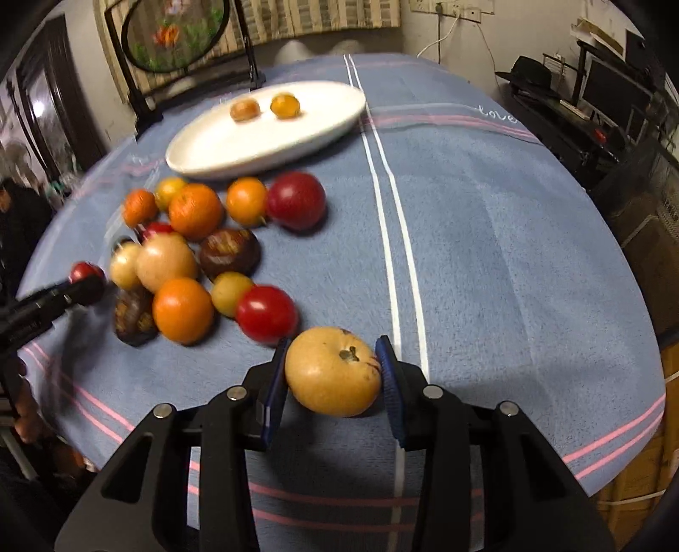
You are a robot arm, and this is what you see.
Question: Coming at the orange fruit @ (182, 305) from the same side as the tan oval fruit @ (333, 376): is that the left or right in the camera image?
Answer: right

Question: Suppose the orange fruit @ (182, 305) and the tan oval fruit @ (333, 376) swapped positions. From the camera's view, which side of the tan oval fruit @ (333, 376) would the orange fruit @ (182, 305) sit on, right or left?
Answer: right

Question: Pushing it toward the image centre, which direction does the plate @ (215, 146) go: right or left?
Answer: right

